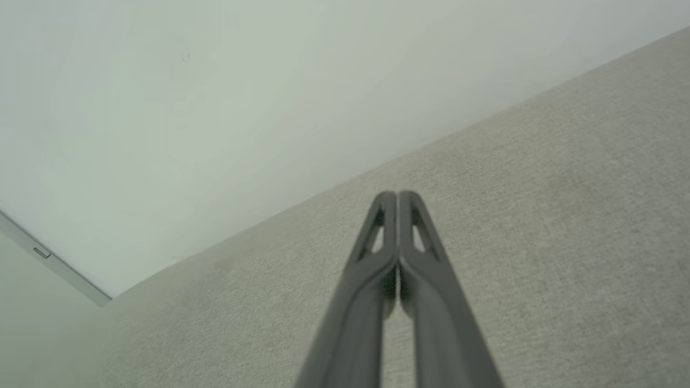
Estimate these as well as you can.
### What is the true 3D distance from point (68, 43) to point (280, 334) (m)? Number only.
0.667

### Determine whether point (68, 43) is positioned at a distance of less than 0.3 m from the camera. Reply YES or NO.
NO

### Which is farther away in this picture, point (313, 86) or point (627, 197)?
point (313, 86)

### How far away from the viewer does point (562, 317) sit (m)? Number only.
0.194

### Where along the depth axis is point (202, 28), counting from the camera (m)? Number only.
0.632

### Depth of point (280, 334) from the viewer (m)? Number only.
0.325

